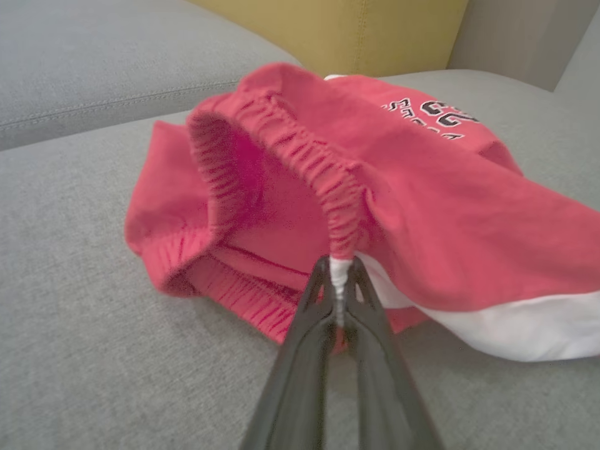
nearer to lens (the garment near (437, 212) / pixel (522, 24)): garment near (437, 212)
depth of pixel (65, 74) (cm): 39.4
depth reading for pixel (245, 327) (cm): 13.2
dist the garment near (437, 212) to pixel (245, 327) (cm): 9.1
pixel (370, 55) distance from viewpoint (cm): 52.2
